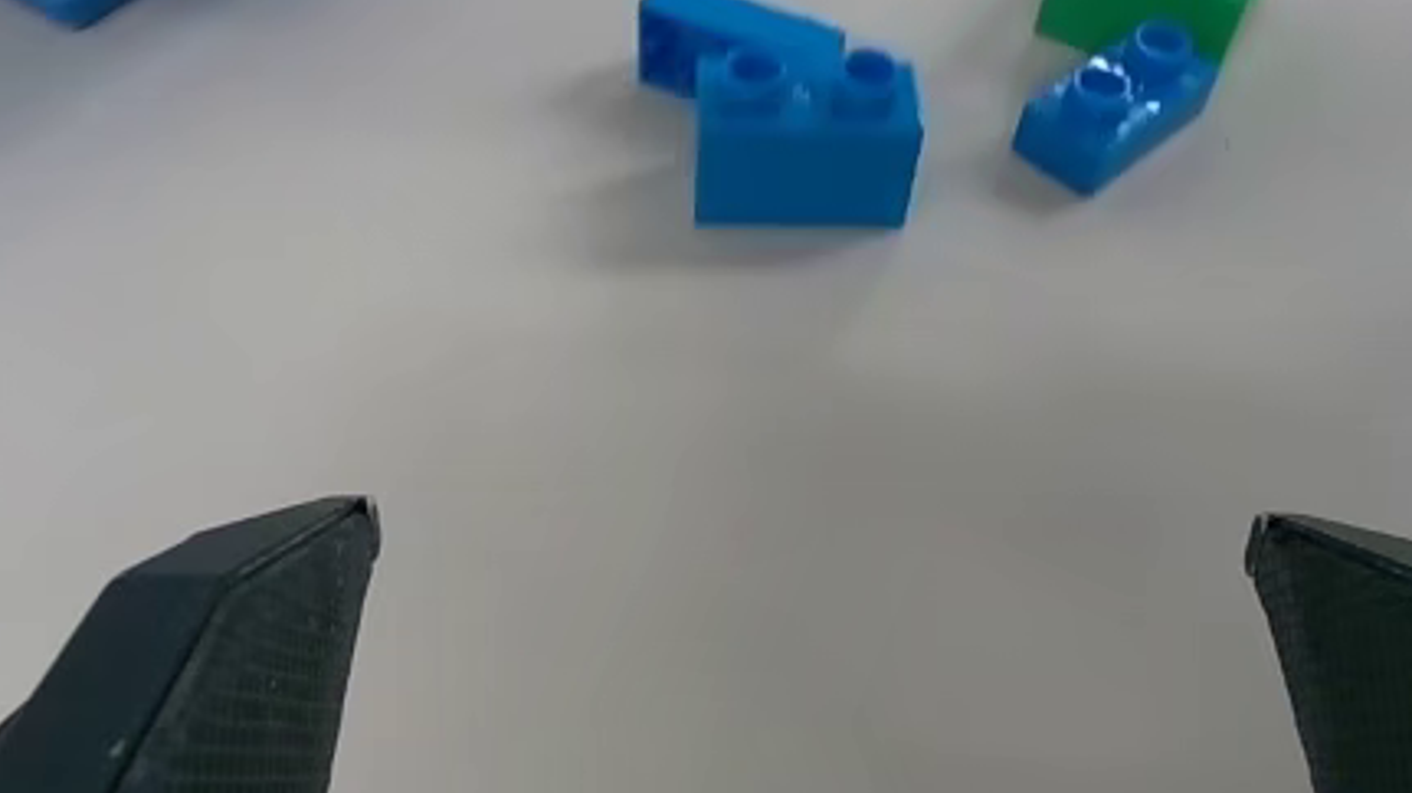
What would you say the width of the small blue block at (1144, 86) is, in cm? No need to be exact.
roughly 2 centimeters
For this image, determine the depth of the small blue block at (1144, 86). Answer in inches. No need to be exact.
roughly 8 inches
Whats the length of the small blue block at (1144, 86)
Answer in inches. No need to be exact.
roughly 1 inch
